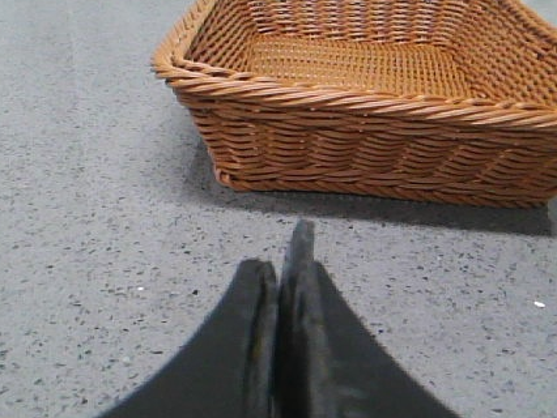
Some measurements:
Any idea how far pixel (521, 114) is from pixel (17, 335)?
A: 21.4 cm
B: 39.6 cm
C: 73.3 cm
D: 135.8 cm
A: 21.4 cm
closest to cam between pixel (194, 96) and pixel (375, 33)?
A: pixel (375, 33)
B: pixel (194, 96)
B: pixel (194, 96)
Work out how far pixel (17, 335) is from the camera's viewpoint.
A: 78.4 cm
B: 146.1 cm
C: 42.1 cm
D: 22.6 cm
D: 22.6 cm
